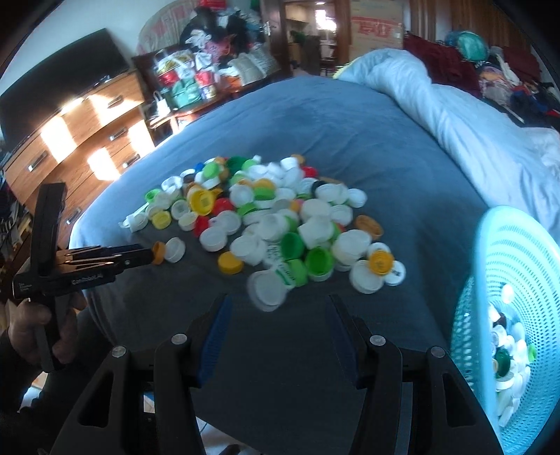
width of the white cap at x=212, y=239? Answer in meters. Digits only.
0.033

distance from camera to the white cap at x=212, y=239? Answer in meters. Digits only.
0.253

